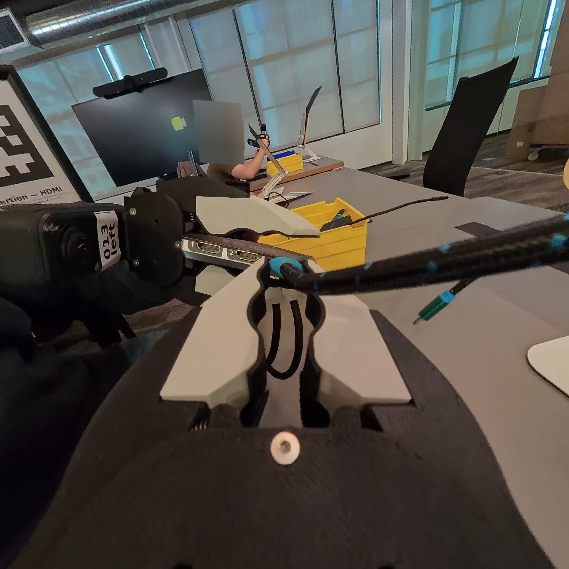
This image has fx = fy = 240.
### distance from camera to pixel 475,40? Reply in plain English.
Looking through the camera, pixel 475,40 is about 3.86 m away.

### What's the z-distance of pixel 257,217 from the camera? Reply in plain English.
In camera coordinates, pixel 257,217 has a depth of 0.17 m.

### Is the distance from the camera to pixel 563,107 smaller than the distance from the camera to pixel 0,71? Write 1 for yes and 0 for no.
0

